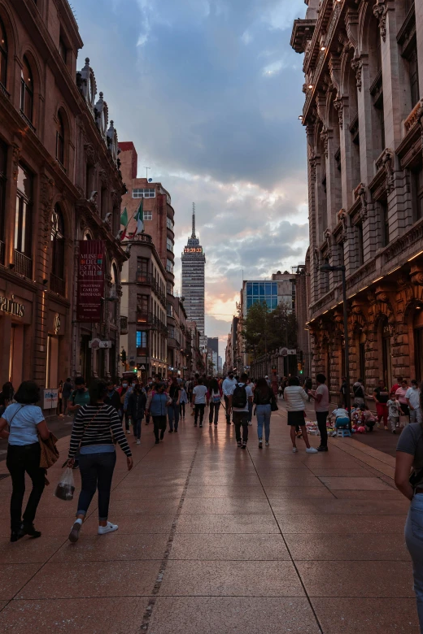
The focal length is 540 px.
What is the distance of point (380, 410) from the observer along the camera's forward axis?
1946 cm

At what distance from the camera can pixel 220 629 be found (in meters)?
3.79

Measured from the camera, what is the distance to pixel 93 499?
8182mm

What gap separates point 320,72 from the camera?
3658 centimetres

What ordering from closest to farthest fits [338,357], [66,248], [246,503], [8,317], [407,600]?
[407,600] → [246,503] → [8,317] → [66,248] → [338,357]

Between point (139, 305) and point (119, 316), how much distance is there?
1643cm

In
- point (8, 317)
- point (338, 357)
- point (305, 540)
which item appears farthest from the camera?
point (338, 357)

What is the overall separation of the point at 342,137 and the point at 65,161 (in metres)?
16.6

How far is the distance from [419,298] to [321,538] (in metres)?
16.3

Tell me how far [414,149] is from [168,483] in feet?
58.3

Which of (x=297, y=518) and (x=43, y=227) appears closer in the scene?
(x=297, y=518)

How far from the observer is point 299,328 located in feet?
226

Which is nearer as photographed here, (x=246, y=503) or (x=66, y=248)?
(x=246, y=503)

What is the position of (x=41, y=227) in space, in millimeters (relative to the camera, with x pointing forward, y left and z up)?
(24293, 7718, 4072)

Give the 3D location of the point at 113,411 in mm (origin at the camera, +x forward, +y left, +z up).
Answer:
(6399, 1169, -1130)

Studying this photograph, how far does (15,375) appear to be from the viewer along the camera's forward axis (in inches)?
883

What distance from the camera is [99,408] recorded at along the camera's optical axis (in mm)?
6368

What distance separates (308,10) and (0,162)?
37.7m

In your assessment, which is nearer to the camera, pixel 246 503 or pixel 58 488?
pixel 58 488

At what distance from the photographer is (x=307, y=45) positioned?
4476 cm

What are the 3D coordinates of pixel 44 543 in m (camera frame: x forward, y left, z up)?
(5.93, 1.85, -2.50)

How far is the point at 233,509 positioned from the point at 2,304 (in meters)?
15.3

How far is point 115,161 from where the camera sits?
142 feet
